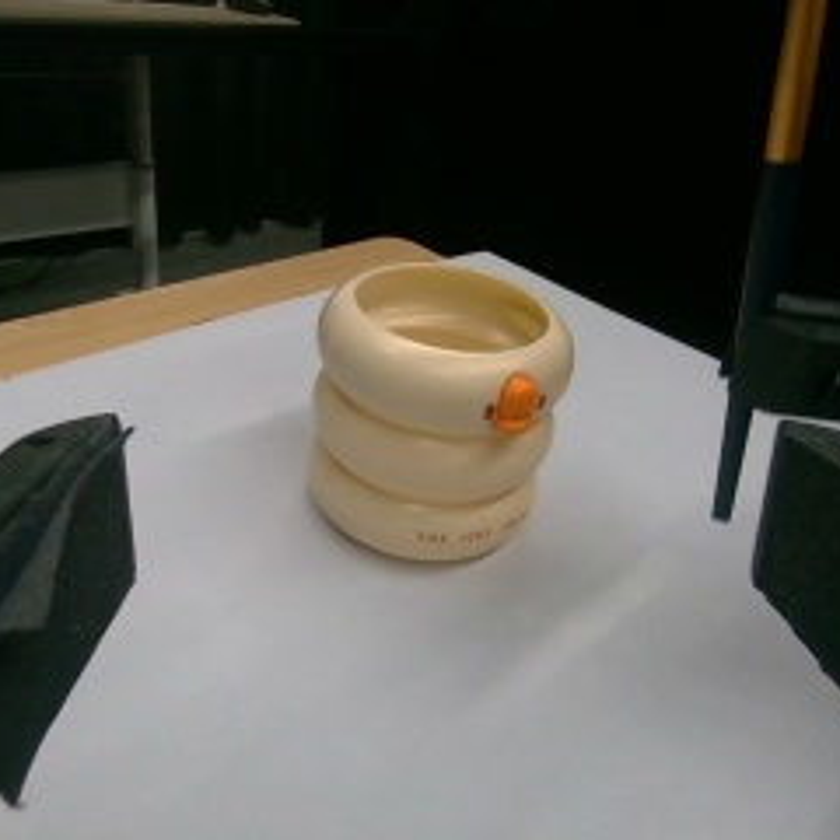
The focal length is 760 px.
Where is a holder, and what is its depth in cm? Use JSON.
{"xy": [435, 411], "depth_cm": 26.6}
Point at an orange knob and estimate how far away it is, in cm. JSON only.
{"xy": [516, 404], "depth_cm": 26.4}
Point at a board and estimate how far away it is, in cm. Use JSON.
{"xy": [649, 540], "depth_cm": 34.9}
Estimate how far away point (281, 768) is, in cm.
23.5
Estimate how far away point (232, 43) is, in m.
1.196
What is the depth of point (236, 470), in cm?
35.6
